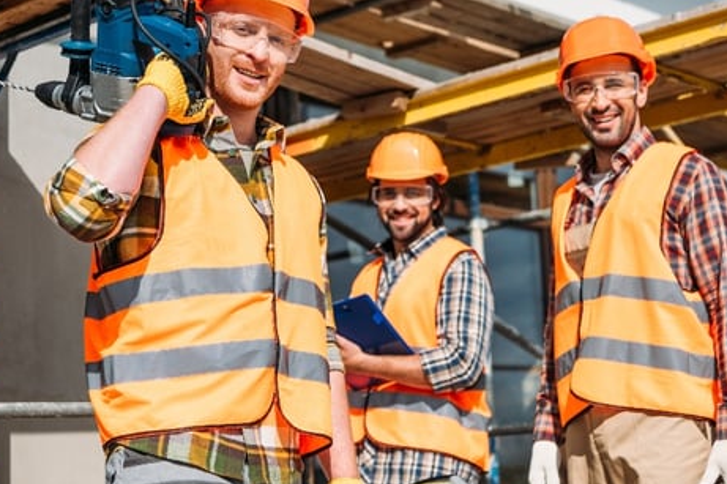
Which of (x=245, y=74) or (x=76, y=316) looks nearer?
(x=245, y=74)

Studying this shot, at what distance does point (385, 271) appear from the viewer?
507cm

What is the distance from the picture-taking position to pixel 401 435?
461cm

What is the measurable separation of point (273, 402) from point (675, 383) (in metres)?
1.36

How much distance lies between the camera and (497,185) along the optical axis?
9590mm

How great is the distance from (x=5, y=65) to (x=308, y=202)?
231cm

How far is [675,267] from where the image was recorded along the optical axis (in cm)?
363

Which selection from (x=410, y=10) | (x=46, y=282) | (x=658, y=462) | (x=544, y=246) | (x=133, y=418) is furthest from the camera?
(x=544, y=246)

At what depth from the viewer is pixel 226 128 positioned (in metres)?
2.82

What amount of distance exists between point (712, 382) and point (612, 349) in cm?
28

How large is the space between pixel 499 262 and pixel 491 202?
1.52 ft

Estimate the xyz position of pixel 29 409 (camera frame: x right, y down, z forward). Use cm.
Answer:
(-111, 56, 432)

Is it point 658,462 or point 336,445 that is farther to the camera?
point 658,462

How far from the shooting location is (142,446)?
251 cm

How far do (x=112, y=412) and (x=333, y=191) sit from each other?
4.76 metres

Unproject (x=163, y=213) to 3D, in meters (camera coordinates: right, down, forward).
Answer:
(-0.40, -0.06, 2.61)

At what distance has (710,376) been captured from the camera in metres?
3.56

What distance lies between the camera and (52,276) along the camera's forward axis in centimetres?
540

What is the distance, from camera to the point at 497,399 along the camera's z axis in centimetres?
925

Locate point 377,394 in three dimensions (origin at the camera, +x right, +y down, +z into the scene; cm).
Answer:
(5, 56, 475)

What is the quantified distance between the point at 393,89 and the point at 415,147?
75 centimetres

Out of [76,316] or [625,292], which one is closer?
[625,292]

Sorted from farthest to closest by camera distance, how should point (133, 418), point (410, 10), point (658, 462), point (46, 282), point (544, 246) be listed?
point (544, 246), point (410, 10), point (46, 282), point (658, 462), point (133, 418)
